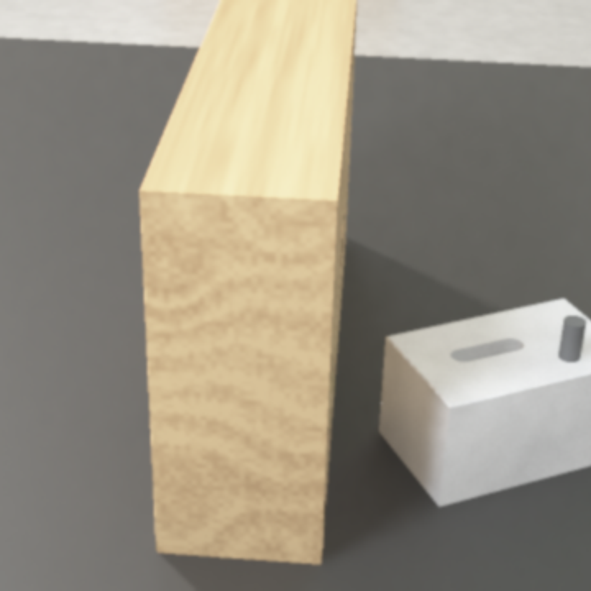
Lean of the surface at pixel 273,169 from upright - 90°
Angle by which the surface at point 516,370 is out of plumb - 90°
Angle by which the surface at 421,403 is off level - 90°
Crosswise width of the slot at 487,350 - 8 mm
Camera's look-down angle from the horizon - 30°
